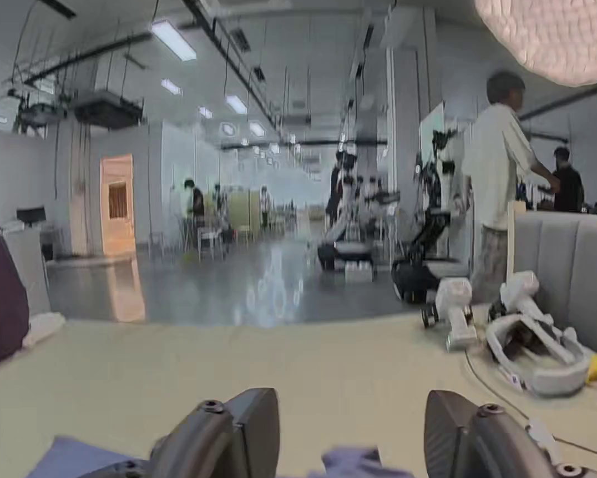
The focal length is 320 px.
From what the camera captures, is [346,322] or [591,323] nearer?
[591,323]

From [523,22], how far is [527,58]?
0.524 ft

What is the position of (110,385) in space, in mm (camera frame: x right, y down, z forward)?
(-473, 337, 635)

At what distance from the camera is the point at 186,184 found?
709.9 cm

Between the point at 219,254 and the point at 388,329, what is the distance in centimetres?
523.6

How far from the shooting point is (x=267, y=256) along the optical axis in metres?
5.485

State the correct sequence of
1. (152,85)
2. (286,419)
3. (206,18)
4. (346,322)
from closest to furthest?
(286,419) < (346,322) < (206,18) < (152,85)

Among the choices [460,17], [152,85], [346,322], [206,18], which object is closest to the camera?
[346,322]

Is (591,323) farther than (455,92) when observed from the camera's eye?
No

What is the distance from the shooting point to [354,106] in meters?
7.297

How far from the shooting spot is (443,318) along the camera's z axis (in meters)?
0.851

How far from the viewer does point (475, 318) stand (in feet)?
2.955

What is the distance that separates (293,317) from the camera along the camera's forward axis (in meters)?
2.577

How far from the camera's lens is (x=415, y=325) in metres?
0.929

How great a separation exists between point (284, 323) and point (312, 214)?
470.6cm

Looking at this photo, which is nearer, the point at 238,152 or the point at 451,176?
the point at 451,176

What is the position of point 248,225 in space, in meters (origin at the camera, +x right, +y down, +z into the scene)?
(-1.119, -0.297, 6.982)

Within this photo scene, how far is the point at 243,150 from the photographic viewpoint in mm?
7517

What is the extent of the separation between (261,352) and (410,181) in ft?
17.834

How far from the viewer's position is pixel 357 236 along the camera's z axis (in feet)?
14.091

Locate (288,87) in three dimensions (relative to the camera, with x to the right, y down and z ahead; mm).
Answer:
(-361, -3857, 7537)

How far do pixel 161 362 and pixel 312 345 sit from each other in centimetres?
42.5

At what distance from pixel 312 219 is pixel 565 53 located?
6278 mm
